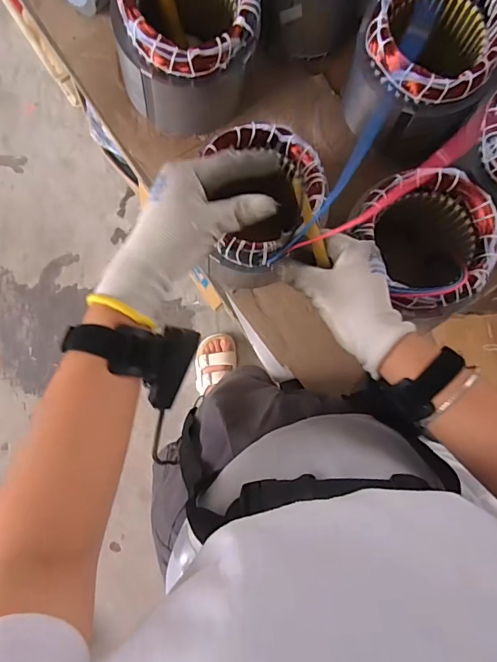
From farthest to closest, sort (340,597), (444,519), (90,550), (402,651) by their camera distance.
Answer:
(90,550)
(444,519)
(340,597)
(402,651)

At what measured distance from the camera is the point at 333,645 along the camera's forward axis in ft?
0.596

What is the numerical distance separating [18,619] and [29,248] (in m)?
1.317

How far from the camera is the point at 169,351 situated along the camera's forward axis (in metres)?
0.351

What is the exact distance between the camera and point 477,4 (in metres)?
0.483

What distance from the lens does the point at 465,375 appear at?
1.122 ft

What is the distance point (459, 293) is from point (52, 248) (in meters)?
1.247

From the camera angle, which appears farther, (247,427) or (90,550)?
(247,427)

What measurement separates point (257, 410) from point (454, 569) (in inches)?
10.08

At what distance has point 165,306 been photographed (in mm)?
1329

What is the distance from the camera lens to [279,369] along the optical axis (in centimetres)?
59.1

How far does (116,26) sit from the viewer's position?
458mm

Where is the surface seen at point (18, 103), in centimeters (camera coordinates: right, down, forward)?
(-70.3, -69.4, 132.0)

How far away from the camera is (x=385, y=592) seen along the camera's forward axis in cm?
20.5

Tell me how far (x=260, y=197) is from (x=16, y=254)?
1230mm

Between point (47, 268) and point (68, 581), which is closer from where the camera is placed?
point (68, 581)

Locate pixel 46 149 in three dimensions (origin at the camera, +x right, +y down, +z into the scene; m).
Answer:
(-0.623, -0.558, 1.330)

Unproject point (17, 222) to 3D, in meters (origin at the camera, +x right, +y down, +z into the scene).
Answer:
(-0.721, -0.336, 1.336)

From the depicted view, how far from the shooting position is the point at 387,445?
0.374 meters

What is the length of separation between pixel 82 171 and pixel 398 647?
1.433 metres

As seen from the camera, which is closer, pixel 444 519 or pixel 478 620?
pixel 478 620

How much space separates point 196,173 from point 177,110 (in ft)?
0.815

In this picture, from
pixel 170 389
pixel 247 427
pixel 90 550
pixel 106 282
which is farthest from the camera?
pixel 247 427
